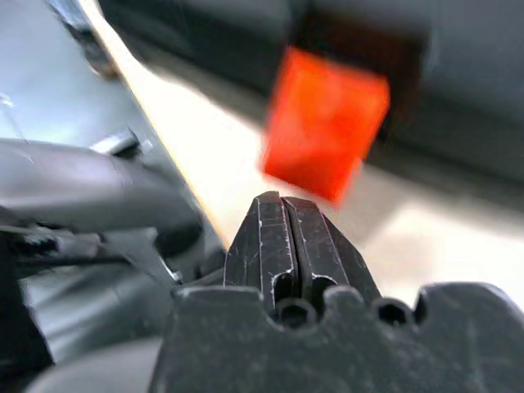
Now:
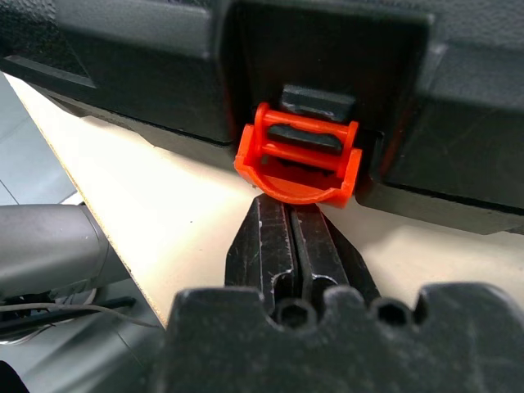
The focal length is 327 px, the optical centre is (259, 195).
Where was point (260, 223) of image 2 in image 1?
on the gripper
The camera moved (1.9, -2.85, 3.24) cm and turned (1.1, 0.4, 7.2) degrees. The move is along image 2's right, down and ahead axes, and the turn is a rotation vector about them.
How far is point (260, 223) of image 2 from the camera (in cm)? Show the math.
In image 1: it moves with the camera, so can't triangulate
Depth by eye ≈ 8.2 cm
